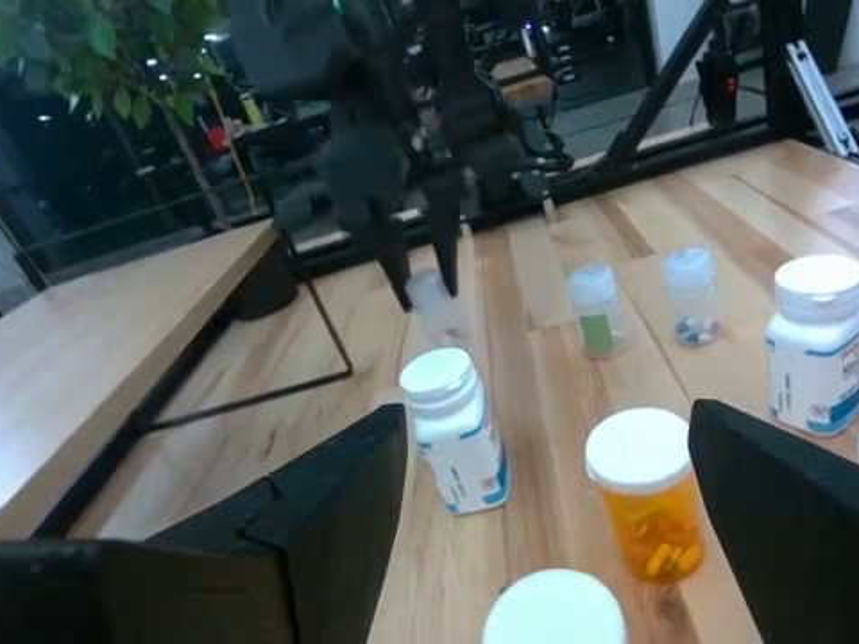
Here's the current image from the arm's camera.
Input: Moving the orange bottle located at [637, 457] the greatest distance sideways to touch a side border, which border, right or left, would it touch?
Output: left
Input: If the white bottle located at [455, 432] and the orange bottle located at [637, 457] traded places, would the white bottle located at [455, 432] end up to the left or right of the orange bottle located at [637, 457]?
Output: right
